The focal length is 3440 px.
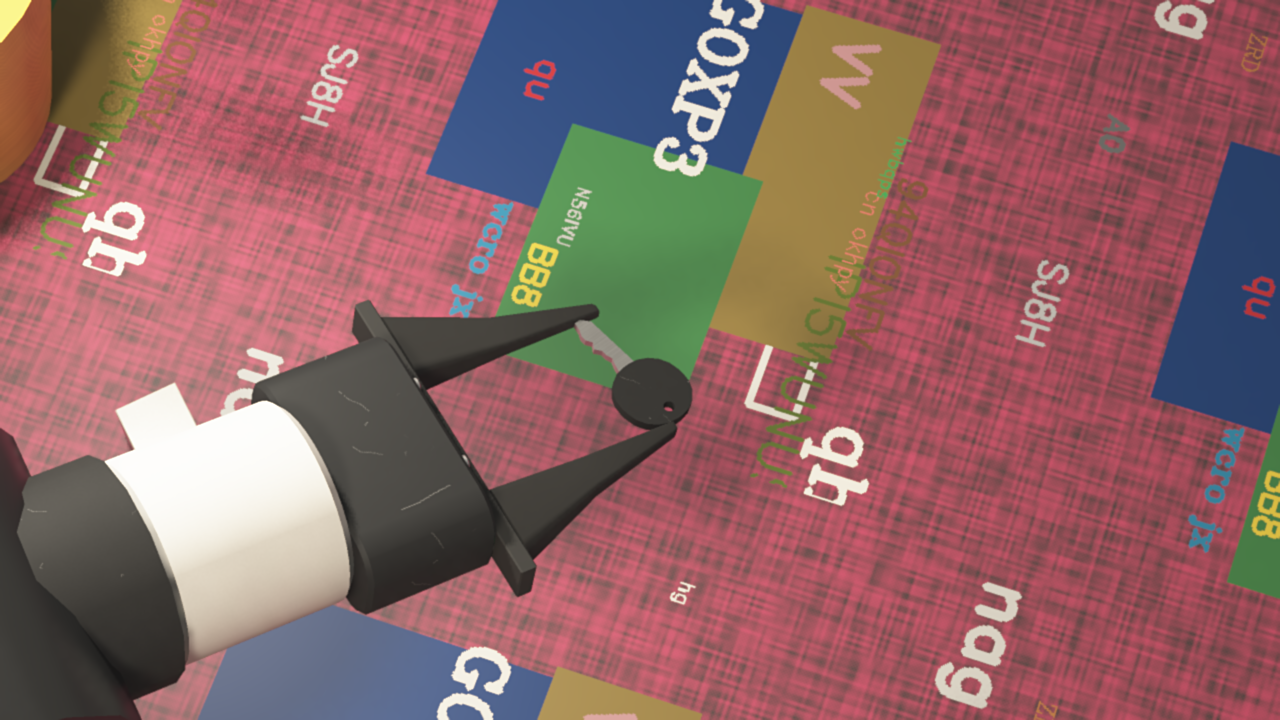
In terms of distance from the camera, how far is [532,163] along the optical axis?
1.42 metres

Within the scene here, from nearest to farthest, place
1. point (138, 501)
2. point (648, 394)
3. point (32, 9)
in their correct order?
point (138, 501), point (648, 394), point (32, 9)

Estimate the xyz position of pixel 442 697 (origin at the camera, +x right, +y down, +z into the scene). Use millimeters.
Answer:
(-76, 130, 1328)

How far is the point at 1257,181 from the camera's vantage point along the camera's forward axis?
1.41m

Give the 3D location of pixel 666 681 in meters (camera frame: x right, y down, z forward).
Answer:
(0.010, 0.124, 1.329)

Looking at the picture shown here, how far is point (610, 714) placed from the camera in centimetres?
132.4

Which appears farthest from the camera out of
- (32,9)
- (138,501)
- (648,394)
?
(32,9)

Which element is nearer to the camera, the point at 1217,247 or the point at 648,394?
the point at 648,394

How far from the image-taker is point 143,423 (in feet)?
4.42

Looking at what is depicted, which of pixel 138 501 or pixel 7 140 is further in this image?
pixel 7 140

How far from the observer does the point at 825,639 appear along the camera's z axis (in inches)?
52.56

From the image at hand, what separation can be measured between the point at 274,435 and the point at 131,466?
0.05m

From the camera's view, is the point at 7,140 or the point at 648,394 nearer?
the point at 648,394

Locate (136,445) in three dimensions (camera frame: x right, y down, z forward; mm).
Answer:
(-197, 33, 1344)

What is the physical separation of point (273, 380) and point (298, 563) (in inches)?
2.82

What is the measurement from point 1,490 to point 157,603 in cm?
6.0

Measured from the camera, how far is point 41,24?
134.5 cm

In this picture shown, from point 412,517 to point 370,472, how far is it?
0.84 inches

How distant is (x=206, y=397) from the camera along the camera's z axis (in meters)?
1.38

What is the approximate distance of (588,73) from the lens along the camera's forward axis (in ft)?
4.72

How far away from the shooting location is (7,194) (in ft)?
4.65

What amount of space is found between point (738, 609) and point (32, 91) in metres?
0.35

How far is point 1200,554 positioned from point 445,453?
362 millimetres
